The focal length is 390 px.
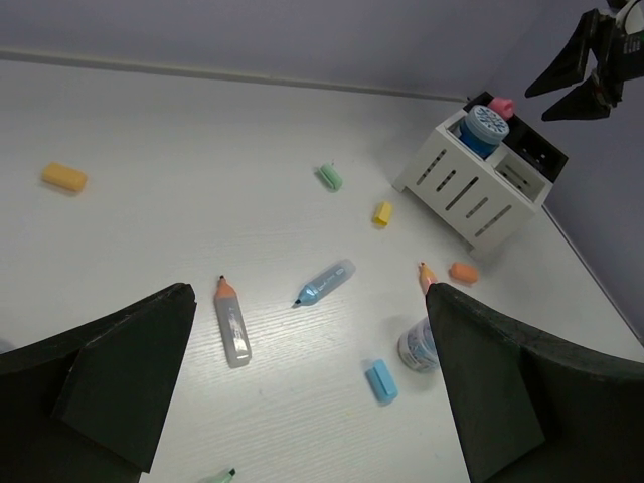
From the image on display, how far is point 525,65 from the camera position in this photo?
86.8 cm

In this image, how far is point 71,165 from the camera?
0.462m

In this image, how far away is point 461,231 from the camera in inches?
24.59

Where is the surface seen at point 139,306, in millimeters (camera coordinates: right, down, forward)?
(-55, 18, 117)

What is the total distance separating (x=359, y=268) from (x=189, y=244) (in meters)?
0.223

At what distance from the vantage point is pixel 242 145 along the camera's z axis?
586 millimetres

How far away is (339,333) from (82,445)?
1.314 ft

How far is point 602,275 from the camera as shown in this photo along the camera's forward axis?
0.772m

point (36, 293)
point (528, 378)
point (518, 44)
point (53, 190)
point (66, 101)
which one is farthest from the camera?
point (518, 44)

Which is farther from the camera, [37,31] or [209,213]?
[37,31]

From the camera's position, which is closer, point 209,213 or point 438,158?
point 209,213

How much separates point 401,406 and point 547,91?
18.25 inches

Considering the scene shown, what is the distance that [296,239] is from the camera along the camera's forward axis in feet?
1.725

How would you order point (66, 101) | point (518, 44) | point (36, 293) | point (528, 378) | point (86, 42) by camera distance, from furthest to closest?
1. point (518, 44)
2. point (86, 42)
3. point (66, 101)
4. point (36, 293)
5. point (528, 378)

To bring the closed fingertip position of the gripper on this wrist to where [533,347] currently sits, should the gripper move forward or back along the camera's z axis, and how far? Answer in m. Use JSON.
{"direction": "back", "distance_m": 0.067}

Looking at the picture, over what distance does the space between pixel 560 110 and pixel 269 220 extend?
18.11 inches

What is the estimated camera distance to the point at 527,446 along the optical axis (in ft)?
0.254

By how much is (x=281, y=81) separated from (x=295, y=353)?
0.516 metres

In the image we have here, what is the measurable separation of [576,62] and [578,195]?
1.212 feet

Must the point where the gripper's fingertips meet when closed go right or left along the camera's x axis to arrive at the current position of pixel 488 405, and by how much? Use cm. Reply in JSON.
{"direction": "right", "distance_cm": 4.6}

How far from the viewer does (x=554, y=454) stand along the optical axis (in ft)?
0.230

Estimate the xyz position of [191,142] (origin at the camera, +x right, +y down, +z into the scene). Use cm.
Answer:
(-18.7, -14.7, 55.1)

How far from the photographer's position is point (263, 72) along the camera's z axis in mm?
721

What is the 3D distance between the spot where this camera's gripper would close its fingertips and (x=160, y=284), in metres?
0.326

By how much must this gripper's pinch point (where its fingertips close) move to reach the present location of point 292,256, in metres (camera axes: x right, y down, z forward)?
(-0.036, -0.005, 0.360)

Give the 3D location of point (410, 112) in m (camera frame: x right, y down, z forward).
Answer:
(0.178, -0.281, 0.817)

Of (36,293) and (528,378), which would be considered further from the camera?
(36,293)
